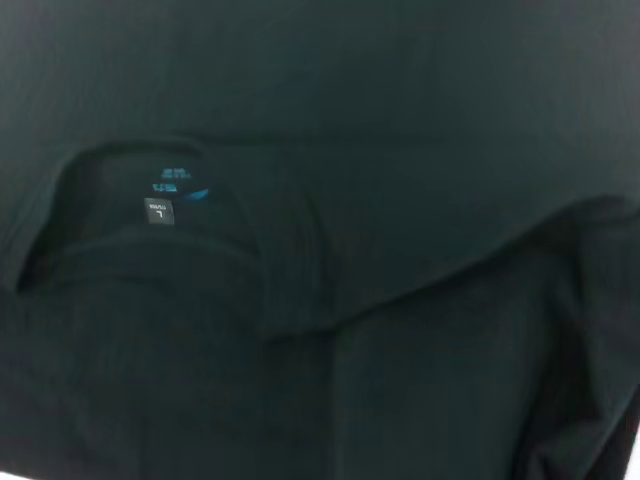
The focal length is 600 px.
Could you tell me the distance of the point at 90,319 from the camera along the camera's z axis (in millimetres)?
322

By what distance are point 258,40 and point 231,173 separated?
0.086m

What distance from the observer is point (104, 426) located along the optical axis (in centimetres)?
29.4

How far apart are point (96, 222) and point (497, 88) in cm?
22.7

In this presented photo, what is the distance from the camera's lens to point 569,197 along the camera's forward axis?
239 millimetres

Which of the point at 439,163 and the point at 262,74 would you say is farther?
the point at 262,74

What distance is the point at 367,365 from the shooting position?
24.8cm

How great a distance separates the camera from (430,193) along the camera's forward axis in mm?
265

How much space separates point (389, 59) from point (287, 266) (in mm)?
115

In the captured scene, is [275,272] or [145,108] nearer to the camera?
[275,272]

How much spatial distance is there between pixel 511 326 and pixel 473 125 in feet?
0.302

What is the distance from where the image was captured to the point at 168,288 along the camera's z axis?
1.009 feet

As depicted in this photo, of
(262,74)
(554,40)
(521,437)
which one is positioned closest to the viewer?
(521,437)

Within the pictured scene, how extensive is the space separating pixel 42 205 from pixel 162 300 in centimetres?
12.2

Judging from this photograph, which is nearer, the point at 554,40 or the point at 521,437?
the point at 521,437

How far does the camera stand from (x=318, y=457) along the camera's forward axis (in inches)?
9.59

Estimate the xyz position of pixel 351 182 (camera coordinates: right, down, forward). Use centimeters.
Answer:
(1.2, -2.8, 28.5)

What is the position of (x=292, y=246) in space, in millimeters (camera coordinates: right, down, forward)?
(-16, 2, 285)

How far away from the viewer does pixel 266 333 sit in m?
0.274

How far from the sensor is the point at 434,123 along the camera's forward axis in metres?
0.278

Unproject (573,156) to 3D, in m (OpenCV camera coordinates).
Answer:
(0.099, -0.034, 0.245)

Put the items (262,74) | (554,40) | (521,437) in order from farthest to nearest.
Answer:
(262,74) → (554,40) → (521,437)

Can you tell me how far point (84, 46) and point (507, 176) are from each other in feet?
1.015
